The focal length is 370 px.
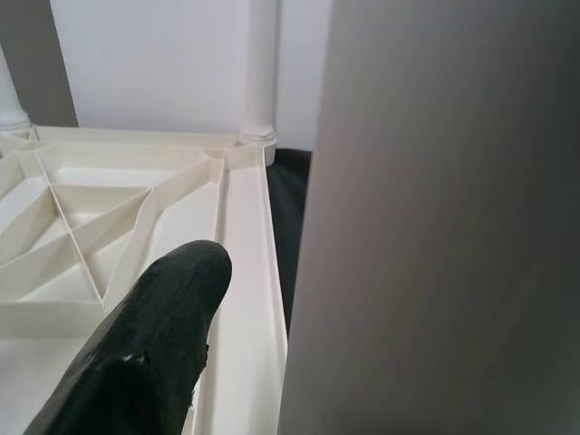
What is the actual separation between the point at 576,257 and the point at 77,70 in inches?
24.32

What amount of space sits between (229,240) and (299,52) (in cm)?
28.0

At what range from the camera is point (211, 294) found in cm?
8.2

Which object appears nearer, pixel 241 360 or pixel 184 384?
pixel 184 384

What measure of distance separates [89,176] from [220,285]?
0.429 meters

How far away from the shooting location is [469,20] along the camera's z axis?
64 millimetres

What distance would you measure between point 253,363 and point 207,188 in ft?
0.901

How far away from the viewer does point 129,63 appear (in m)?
0.512

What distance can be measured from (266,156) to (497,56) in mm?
443

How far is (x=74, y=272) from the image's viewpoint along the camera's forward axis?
300 mm

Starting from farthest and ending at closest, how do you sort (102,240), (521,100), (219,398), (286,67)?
(286,67) > (102,240) > (219,398) > (521,100)

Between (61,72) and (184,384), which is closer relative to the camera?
(184,384)

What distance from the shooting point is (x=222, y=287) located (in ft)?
0.292

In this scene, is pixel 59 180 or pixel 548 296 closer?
pixel 548 296

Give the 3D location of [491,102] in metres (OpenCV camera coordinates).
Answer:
(0.035, -0.019, 0.064)

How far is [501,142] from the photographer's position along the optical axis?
6.4 centimetres

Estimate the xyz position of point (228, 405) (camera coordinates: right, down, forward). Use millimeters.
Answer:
(-34, 106, 202)

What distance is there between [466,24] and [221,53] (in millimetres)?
481

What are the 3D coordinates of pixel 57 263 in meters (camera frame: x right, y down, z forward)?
(-0.194, 0.042, 0.305)

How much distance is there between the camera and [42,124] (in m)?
0.521

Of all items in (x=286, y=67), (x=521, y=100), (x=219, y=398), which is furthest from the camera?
(x=286, y=67)

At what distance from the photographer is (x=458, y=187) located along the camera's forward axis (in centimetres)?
7.2

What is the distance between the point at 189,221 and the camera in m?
0.392
